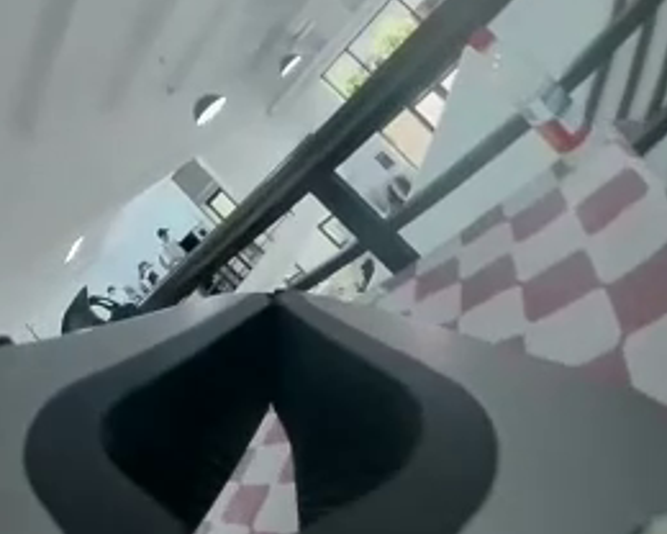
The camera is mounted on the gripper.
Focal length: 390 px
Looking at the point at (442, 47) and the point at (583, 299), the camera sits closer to the point at (583, 299).
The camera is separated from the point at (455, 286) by 60.9 centimetres.
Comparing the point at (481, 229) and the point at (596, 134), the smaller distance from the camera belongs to the point at (596, 134).
